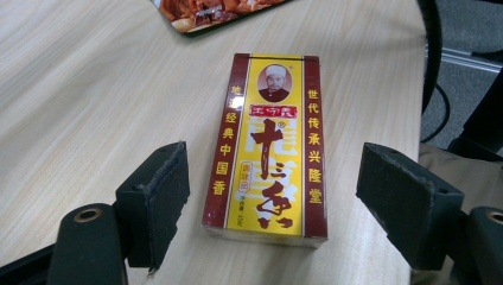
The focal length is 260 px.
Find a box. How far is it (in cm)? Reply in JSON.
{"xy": [266, 206], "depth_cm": 12.3}
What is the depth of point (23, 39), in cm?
23.2
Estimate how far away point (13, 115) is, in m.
0.19
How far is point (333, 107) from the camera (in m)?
0.18
